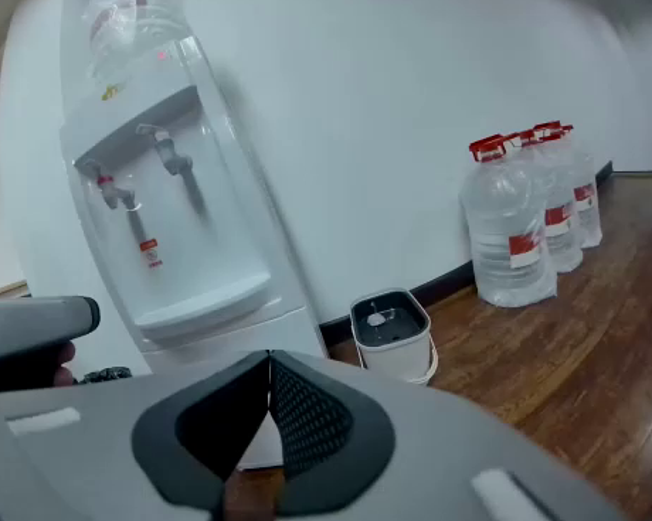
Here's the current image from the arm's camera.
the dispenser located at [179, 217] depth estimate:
0.255 m
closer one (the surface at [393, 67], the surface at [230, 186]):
the surface at [230, 186]
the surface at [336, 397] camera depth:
0.067 m
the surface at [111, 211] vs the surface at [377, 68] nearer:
the surface at [111, 211]
